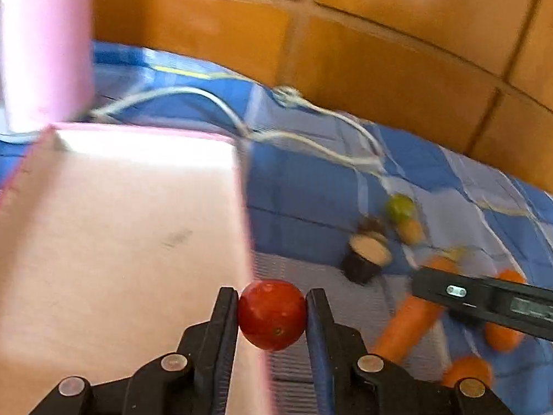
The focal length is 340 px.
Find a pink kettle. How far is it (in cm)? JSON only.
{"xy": [31, 78], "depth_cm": 25.0}
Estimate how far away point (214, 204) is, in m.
0.279
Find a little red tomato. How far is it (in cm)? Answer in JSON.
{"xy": [271, 305], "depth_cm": 10.9}
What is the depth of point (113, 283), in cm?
19.8
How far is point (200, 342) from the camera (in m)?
0.088
